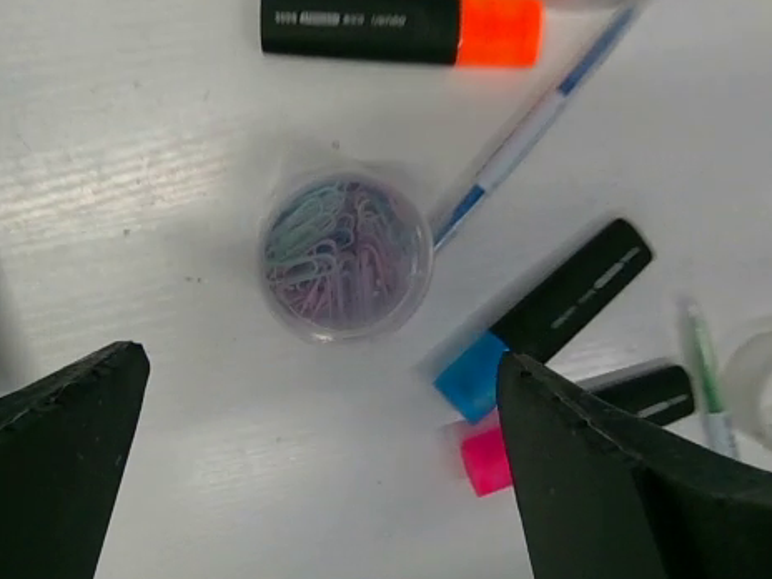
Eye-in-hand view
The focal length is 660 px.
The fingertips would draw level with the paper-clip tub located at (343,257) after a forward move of 2.7 in.
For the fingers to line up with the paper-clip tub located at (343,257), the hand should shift 0.2 in to the right.
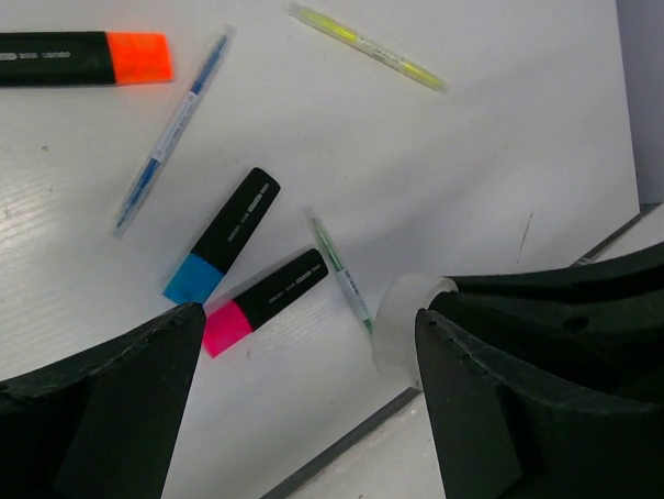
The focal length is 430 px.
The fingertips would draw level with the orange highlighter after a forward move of 5.8 in.
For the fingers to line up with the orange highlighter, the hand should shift 5.1 in to the left.
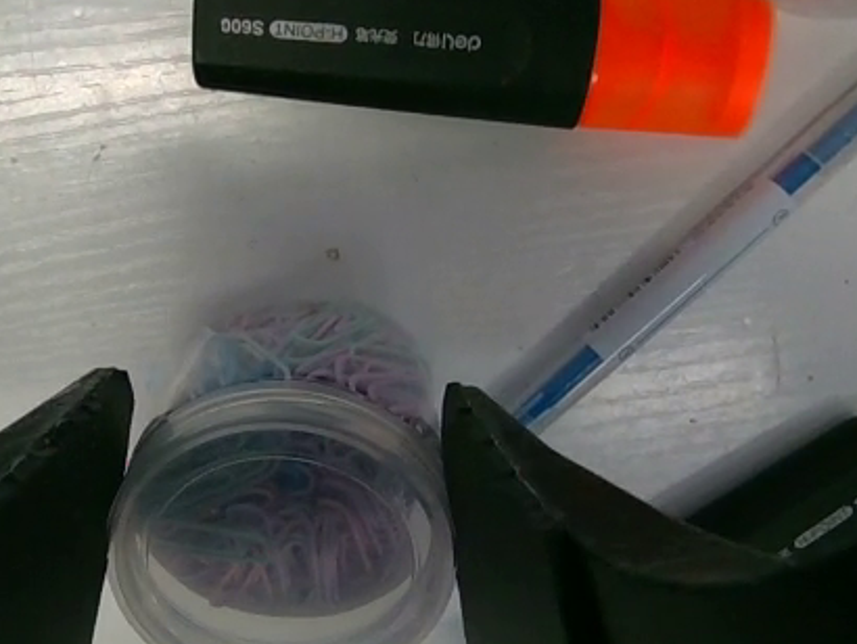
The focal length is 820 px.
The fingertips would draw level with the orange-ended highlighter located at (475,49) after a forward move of 1.9 in.
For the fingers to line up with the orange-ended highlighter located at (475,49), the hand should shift 1.3 in to the right.
